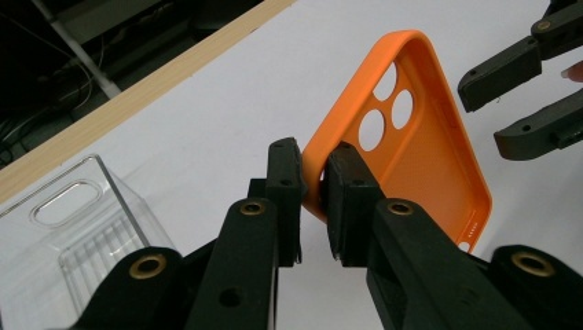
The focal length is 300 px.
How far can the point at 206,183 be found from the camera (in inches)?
12.19

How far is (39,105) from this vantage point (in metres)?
1.461

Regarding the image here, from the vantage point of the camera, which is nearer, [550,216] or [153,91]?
[550,216]

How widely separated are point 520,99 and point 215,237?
0.334 metres

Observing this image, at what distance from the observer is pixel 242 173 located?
309 millimetres

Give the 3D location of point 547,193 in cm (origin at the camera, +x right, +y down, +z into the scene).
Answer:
(21.3, 2.3, 24.5)

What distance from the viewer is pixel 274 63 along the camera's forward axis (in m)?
0.404

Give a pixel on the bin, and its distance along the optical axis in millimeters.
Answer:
(76,234), 293 millimeters

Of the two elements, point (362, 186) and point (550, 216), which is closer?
point (362, 186)

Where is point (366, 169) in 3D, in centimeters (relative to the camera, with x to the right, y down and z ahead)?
(2.1, 0.1, 8.2)

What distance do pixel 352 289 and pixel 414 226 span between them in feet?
0.613

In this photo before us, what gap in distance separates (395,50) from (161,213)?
27.3 centimetres

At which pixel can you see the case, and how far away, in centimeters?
[426,157], 14.0 centimeters

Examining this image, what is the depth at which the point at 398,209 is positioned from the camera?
0.070m

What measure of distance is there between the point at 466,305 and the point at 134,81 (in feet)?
5.828

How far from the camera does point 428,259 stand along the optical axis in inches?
2.08

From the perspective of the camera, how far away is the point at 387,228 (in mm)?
63

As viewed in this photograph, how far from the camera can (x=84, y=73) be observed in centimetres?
163.9

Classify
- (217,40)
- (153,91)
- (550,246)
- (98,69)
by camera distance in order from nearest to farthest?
(550,246) < (153,91) < (217,40) < (98,69)
